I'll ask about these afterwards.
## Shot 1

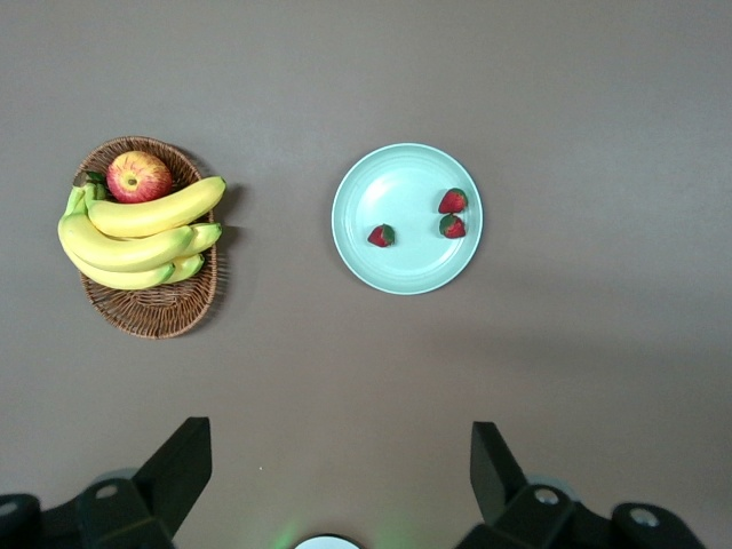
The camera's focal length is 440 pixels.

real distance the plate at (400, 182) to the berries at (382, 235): 3.1 inches.
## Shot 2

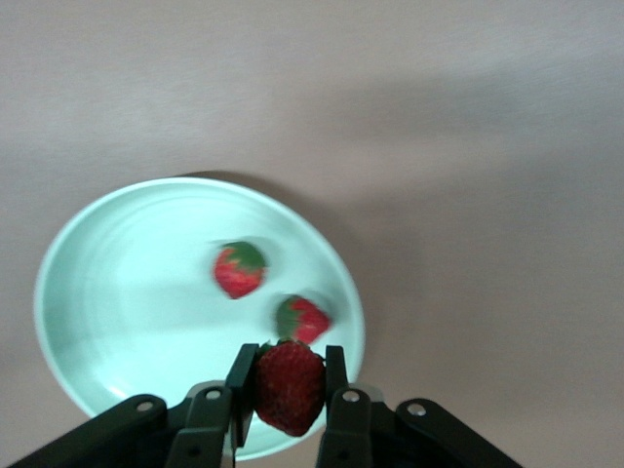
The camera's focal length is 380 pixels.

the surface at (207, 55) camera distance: 8.1 inches.
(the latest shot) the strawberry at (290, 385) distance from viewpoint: 5.3 inches.
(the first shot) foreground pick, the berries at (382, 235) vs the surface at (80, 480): The berries at (382, 235).
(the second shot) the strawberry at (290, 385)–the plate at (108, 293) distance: 6.5 inches.
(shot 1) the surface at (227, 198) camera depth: 24.5 inches.
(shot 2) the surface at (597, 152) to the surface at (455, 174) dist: 3.3 inches.
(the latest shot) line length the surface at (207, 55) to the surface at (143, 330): 7.0 inches.
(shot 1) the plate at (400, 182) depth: 23.4 inches.
